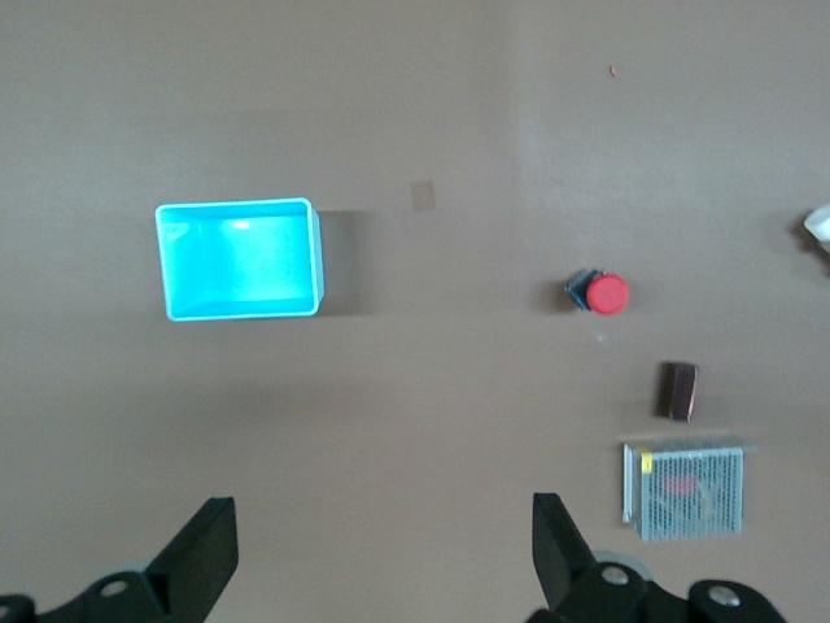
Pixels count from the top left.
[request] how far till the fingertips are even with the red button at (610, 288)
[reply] About 12.0 inches.
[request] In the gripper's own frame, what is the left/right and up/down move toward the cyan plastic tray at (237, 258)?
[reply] Move 7.2 inches to the left and 3.6 inches up.
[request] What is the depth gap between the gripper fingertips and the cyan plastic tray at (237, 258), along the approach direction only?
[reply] 14.9 inches or so.
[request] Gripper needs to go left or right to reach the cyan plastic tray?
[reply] Left!
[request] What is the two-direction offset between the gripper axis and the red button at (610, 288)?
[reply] Aligning the claw with the red button at (610, 288) in the gripper's frame takes 7.3 inches to the right and 2.4 inches up.
